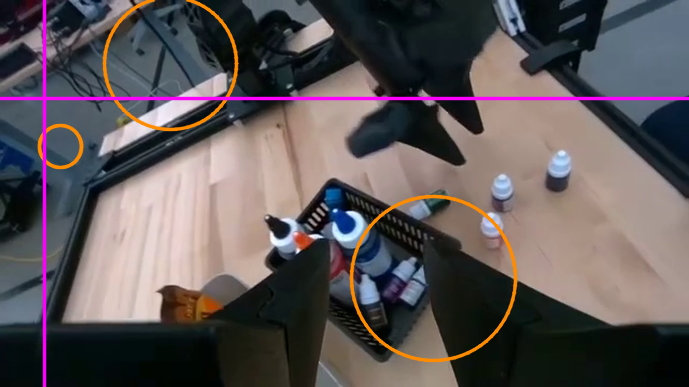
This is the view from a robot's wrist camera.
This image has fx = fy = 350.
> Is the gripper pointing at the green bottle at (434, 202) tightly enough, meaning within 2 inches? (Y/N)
N
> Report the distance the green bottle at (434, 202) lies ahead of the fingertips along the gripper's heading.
9 inches
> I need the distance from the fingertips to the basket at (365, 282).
8 inches
